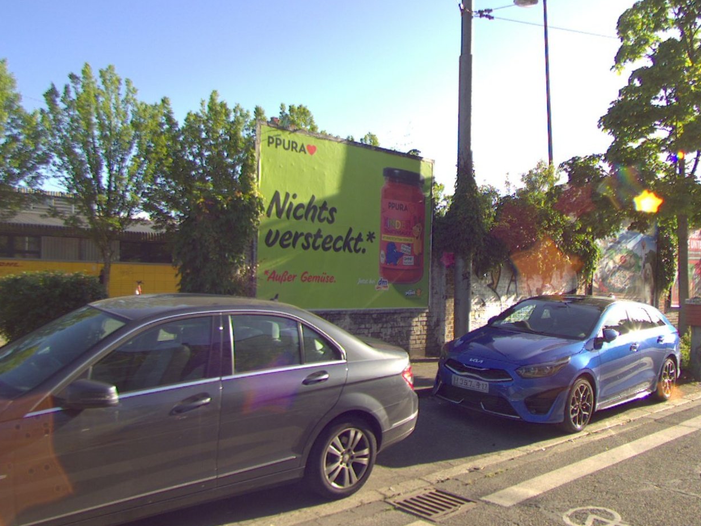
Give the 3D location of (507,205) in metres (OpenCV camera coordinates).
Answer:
(3.47, -1.21, 12.36)

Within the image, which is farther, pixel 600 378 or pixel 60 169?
pixel 60 169

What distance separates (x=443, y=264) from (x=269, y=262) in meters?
3.69

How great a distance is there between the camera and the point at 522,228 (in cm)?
1181

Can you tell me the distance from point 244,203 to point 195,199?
631mm

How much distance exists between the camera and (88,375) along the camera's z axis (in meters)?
4.52

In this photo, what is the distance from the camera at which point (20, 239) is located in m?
26.7

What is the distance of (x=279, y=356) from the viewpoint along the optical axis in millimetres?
4715

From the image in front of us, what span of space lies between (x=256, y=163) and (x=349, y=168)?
169cm

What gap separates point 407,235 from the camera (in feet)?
32.6

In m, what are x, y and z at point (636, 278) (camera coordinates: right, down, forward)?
(7.82, 0.40, 15.18)

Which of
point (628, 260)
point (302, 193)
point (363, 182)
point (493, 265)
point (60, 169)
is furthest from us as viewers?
point (60, 169)

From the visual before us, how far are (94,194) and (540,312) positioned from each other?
19065 millimetres

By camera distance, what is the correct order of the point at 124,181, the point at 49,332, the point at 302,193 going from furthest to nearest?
the point at 124,181
the point at 302,193
the point at 49,332

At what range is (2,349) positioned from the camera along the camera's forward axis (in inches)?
149

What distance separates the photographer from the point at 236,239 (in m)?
7.78

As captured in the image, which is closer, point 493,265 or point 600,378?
point 600,378

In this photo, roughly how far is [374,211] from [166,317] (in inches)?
245

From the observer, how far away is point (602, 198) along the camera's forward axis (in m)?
10.3

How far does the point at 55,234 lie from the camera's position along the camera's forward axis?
81.3 ft

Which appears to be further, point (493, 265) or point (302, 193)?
point (493, 265)

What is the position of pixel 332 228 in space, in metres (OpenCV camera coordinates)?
(-0.27, -0.51, 8.94)

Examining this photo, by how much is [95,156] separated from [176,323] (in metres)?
21.3
